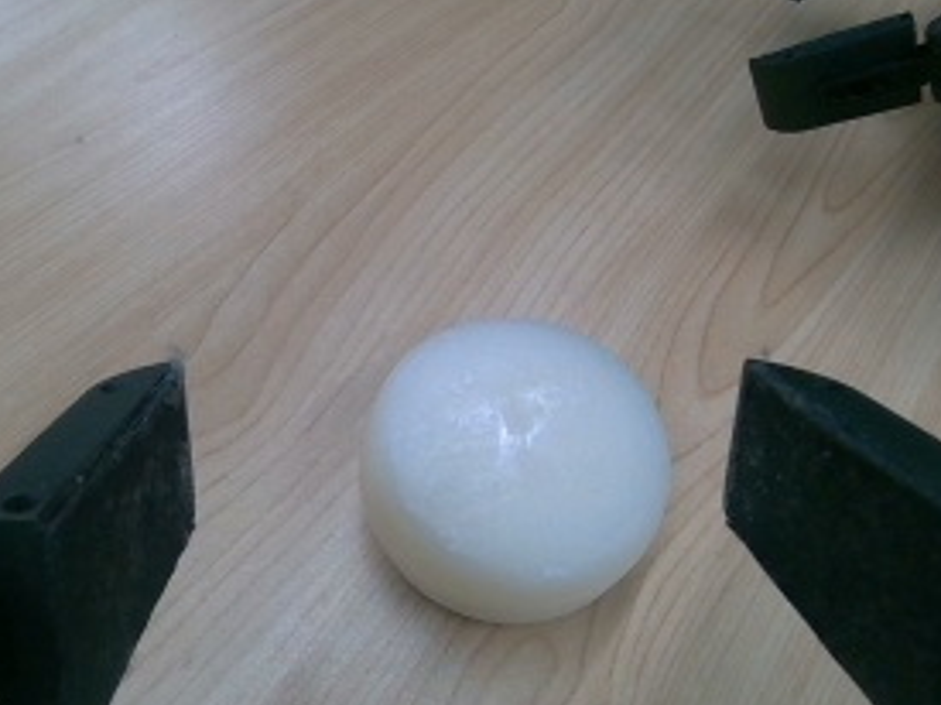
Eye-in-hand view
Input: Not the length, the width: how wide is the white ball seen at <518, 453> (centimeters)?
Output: Around 6.3 cm
